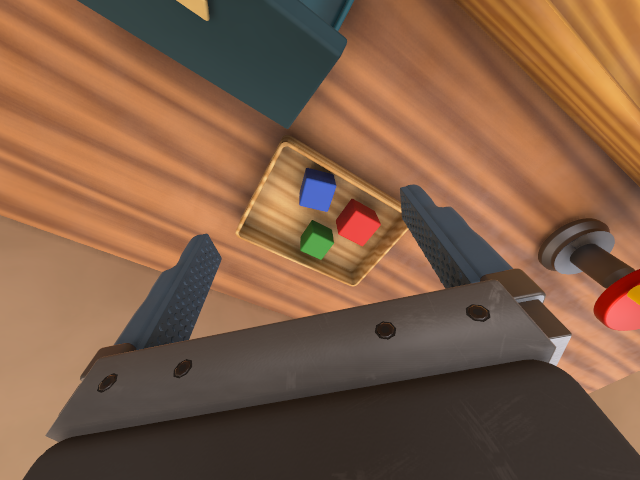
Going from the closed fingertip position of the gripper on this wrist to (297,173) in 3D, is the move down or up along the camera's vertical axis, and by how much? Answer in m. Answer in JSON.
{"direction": "up", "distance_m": 0.069}

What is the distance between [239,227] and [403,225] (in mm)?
199

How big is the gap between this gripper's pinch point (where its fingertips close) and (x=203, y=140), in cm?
20.2

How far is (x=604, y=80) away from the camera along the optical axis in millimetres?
203

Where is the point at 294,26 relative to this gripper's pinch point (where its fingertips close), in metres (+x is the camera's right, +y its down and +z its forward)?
(-0.003, -0.088, -0.034)

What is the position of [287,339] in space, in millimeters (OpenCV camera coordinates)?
(-8, 25, 65)

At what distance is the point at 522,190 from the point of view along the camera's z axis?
0.339m

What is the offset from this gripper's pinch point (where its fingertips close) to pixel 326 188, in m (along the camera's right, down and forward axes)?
(0.016, -0.047, 0.130)

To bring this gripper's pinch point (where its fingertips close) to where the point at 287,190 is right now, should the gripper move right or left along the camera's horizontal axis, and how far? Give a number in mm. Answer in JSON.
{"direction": "left", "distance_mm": 30}

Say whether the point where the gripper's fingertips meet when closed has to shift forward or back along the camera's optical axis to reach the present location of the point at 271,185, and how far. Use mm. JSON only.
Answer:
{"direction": "forward", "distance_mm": 160}

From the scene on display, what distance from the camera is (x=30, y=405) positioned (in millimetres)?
765

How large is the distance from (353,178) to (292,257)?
0.126 m

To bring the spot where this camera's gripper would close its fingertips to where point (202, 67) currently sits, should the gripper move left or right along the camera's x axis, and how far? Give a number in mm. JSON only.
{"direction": "left", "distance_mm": 81}

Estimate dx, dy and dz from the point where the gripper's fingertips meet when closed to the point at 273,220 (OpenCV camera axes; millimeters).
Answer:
(-51, -17, 187)

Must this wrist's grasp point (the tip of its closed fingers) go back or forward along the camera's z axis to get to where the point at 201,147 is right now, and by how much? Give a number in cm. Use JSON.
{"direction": "forward", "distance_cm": 13.6}

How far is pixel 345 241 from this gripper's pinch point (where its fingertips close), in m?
0.217

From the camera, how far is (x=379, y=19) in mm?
236

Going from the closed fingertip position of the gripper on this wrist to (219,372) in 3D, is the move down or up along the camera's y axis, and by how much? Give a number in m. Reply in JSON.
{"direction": "down", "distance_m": 0.040}

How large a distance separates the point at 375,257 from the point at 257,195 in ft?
0.568

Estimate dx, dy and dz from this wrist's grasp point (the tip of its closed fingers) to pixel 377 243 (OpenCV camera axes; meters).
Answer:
(0.088, 0.013, 0.212)
